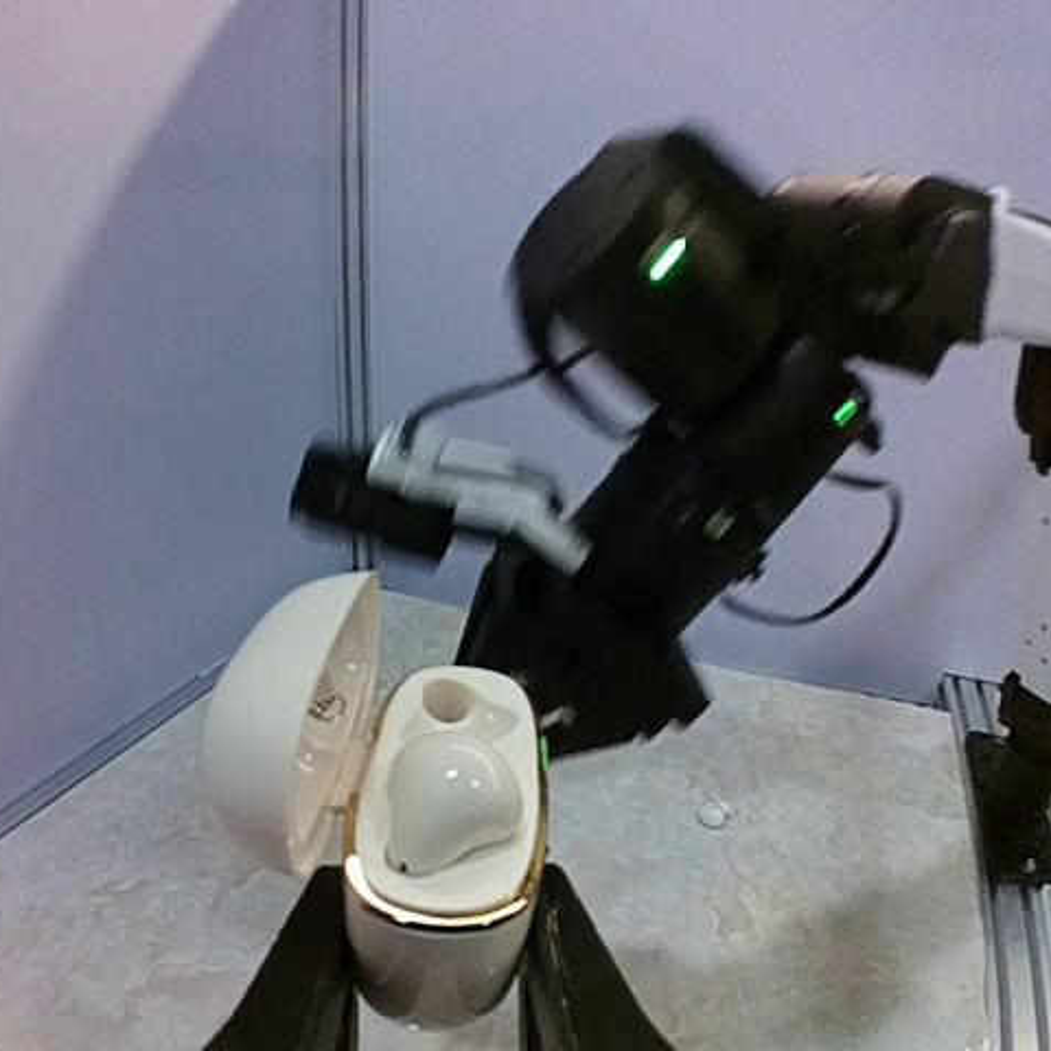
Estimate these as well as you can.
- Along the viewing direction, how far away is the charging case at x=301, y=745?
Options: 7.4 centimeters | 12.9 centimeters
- 7.4 centimeters
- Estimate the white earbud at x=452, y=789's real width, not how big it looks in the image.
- 1.4 centimeters
